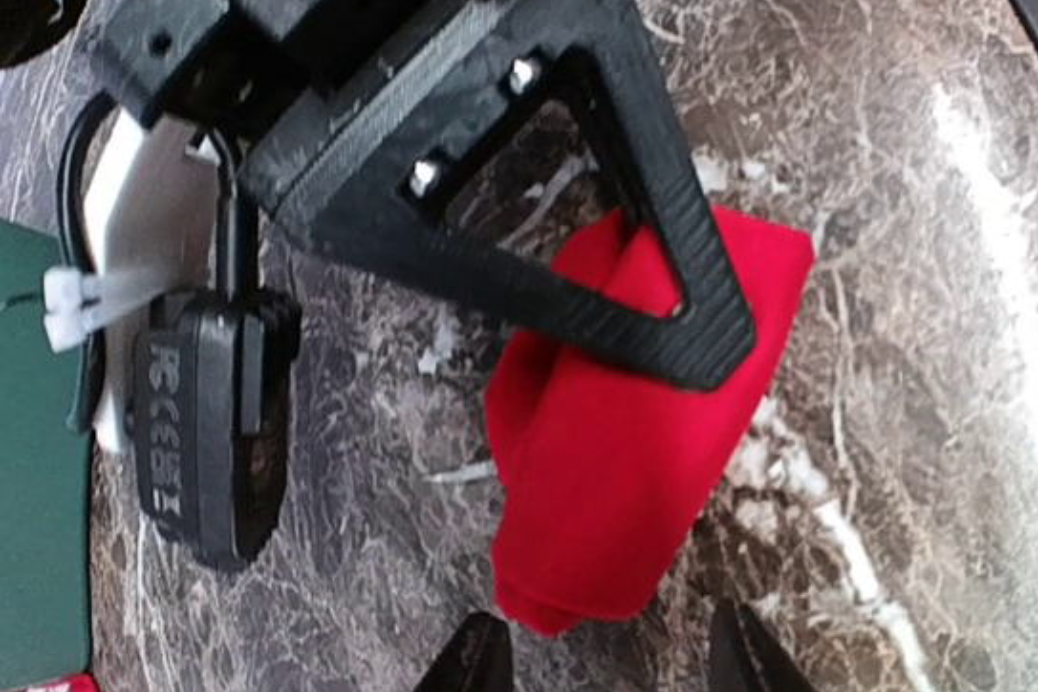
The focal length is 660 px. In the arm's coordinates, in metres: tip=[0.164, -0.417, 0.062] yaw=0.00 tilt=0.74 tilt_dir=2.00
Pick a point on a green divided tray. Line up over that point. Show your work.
Green divided tray: at (44, 459)
Where the gripper would land: (662, 593)
Error right in the image ~ -0.276 m
Error up in the image ~ 0.012 m
Image right, in the arm's axes = (cos(yaw), sin(yaw)) = (cos(0.00), sin(0.00)) = (1.000, 0.000)
Image up, in the arm's axes = (-sin(yaw), cos(yaw)) = (0.000, 1.000)
Move = error right * image right + error up * image up = -0.276 * (1.000, 0.000) + 0.012 * (0.000, 1.000) = (-0.276, 0.012) m
Target = tip + move = (0.164, -0.417) + (-0.276, 0.012) = (-0.112, -0.405) m
Length of the move = sqrt((-0.276)**2 + 0.012**2) = 0.276 m
Lined up to begin with (within 0.02 m)? 0.276 >= 0.02, so no
